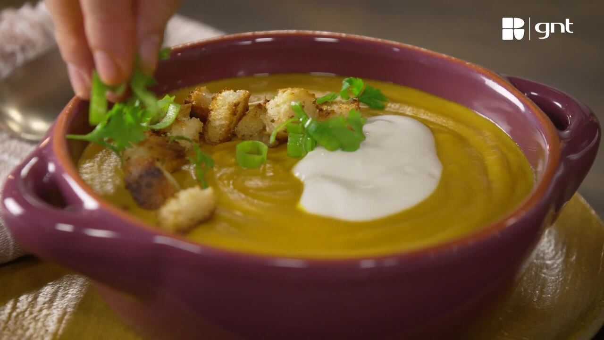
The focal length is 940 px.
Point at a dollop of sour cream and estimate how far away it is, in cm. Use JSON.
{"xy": [372, 172], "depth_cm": 28.7}
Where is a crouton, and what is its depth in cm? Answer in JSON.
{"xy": [159, 152], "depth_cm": 28.8}
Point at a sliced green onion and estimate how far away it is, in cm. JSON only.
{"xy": [97, 101], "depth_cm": 28.0}
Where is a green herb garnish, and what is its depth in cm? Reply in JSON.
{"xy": [127, 112], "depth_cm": 29.5}
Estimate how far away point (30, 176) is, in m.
0.264
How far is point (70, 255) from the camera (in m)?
0.242
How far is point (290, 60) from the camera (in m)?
0.376
